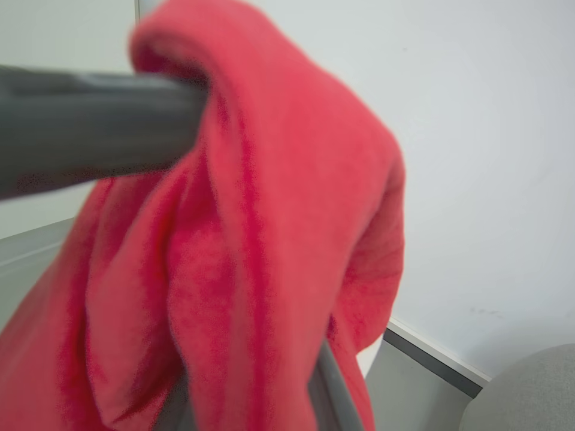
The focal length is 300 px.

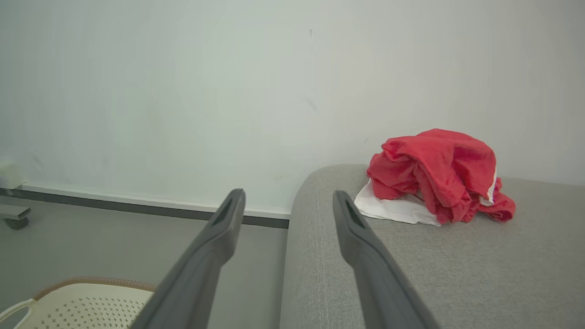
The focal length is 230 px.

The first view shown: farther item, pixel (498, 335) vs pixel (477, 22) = pixel (498, 335)
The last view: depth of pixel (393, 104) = 55.4 cm
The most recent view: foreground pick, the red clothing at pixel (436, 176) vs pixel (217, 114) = the red clothing at pixel (436, 176)
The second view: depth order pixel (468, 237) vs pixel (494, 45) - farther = pixel (494, 45)
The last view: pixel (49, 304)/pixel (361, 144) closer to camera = pixel (49, 304)
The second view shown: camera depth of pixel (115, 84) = 57.3 cm
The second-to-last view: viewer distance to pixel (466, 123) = 51.0 cm
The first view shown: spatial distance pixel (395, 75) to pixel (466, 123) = 15.2 cm
